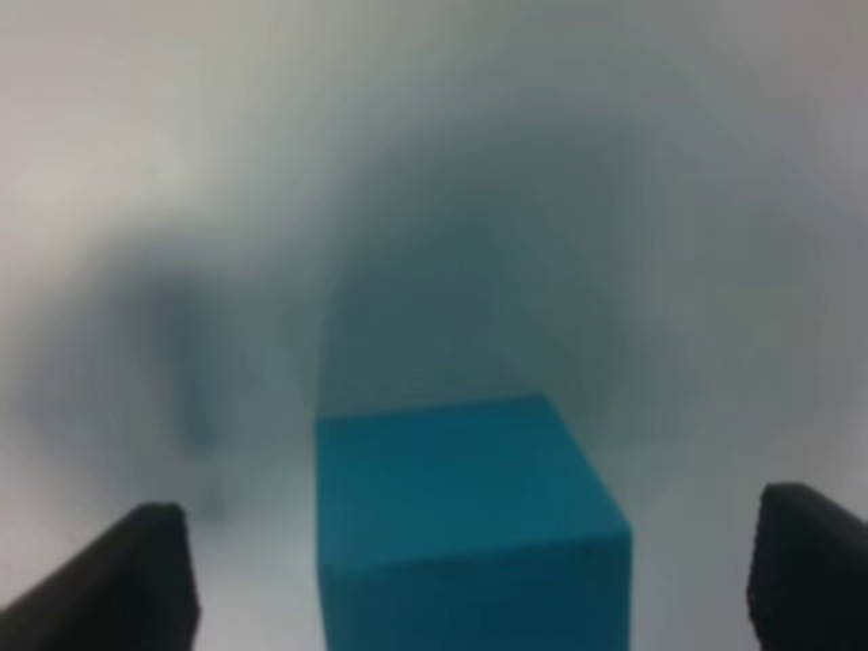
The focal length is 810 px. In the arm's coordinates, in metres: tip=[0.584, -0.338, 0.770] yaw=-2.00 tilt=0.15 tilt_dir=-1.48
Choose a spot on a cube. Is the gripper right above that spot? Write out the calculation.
Cube: at (468, 521)
Where the gripper would land: (463, 540)
Error right in the image ≈ -0.003 m
Error up in the image ≈ 0.014 m
Image right, in the arm's axes = (cos(yaw), sin(yaw)) = (cos(-2.00), sin(-2.00)) = (-0.416, -0.909)
Image up, in the arm's axes = (-sin(yaw), cos(yaw)) = (0.909, -0.416)
Move = error right * image right + error up * image up = -0.003 * (-0.416, -0.909) + 0.014 * (0.909, -0.416) = (0.014, -0.003) m
Goal = tip + move = (0.584, -0.338) + (0.014, -0.003) = (0.598, -0.341) m
Length of the move = sqrt(0.014^2 + (-0.003)^2) = 0.014 m
Lined up (within 0.02 m)? 0.014 < 0.02, so yes
